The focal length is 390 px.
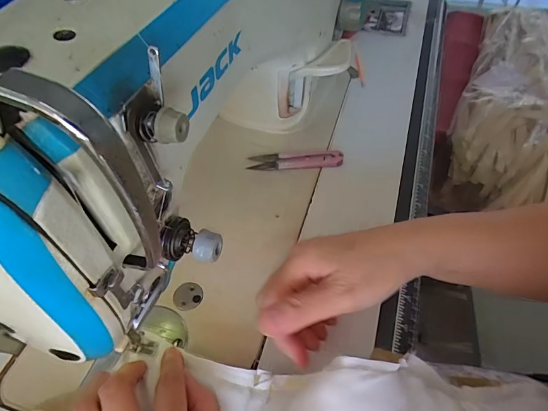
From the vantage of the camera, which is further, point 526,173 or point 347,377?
point 526,173

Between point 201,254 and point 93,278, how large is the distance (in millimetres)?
54

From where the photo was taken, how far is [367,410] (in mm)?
199

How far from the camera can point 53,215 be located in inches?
5.59

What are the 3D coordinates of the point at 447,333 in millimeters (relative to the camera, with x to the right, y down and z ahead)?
(249, 185, 551)

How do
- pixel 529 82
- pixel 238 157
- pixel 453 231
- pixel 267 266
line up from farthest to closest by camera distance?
pixel 529 82, pixel 238 157, pixel 267 266, pixel 453 231

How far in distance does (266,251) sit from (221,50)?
186mm

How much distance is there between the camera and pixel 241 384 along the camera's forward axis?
263 mm

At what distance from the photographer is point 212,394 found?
0.847 feet

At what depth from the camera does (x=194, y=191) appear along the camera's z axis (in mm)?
375

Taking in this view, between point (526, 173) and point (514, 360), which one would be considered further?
point (526, 173)

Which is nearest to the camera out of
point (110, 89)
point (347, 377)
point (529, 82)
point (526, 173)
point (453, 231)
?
point (110, 89)

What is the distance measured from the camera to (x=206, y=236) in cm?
20.9

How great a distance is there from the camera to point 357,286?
9.33 inches

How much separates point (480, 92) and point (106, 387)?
74.7 centimetres

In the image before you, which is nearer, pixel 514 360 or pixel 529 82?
pixel 514 360

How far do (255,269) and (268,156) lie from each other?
0.132m

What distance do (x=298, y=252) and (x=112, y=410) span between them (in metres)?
0.141

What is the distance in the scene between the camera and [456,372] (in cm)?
43.9

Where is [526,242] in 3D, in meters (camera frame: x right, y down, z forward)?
(0.181, 0.026, 0.272)

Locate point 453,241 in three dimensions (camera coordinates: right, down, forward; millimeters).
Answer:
(124, 25, 264)

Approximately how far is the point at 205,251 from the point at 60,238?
2.92 inches

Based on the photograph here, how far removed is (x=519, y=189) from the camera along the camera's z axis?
0.637 m
